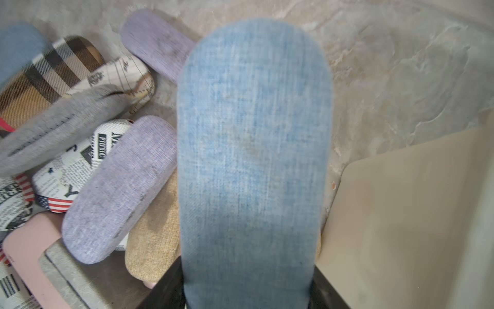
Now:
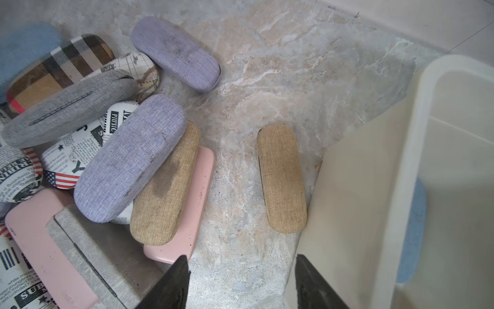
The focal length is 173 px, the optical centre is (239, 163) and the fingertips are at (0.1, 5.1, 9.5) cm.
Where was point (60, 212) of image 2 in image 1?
[52, 246]
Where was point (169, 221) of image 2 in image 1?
[166, 258]
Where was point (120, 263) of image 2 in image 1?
[116, 299]
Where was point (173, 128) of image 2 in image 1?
[165, 160]
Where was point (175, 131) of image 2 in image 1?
[168, 163]
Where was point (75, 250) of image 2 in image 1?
[68, 288]
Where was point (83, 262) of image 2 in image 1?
[77, 301]
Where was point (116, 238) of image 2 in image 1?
[114, 267]
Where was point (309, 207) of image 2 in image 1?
[323, 232]
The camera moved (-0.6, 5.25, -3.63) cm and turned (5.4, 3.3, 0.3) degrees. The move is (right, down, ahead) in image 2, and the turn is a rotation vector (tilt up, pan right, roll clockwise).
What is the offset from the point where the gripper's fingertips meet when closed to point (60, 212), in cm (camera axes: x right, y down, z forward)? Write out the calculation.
Same point in image 1: (52, 246)
Lens distortion: small
Without the rotation = (52, 246) rotated by (-5.4, -3.3, -0.3) degrees = (18, 275)
Shift in y = 275 - 212 = 63 px
Pixels from centre = 275 - 163 = 112 px
Depth = (focal length * move down - pixels from centre * move ahead) / shift = (173 * 5.25 - 112 * (-3.63)) / 63 = (908.25 - (-406.56)) / 63 = 1314.81 / 63 = 20.9 cm
Right of the camera ≈ -21.6 cm
Down from the camera ≈ 5.4 cm
Offset = (right, down, depth) - fingertips = (-21.6, 5.4, 20.9) - (0.1, 5.1, 9.5) = (-21.7, 0.3, 11.4) cm
Between the fingers? no
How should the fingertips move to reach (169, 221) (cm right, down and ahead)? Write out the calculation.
Same point in image 1: (166, 258)
Lens distortion: small
Without the rotation = (166, 258) rotated by (-5.4, -3.3, -0.3) degrees = (150, 284)
Shift in y = 284 - 221 = 63 px
Pixels from centre = 284 - 163 = 121 px
Depth = (focal length * move down - pixels from centre * move ahead) / shift = (173 * 5.25 - 121 * (-3.63)) / 63 = (908.25 - (-439.23)) / 63 = 1347.48 / 63 = 21.4 cm
Right of the camera ≈ -8.6 cm
Down from the camera ≈ 6.6 cm
Offset = (right, down, depth) - fingertips = (-8.6, 6.6, 21.4) - (0.1, 5.1, 9.5) = (-8.7, 1.5, 11.9) cm
Between the fingers? no
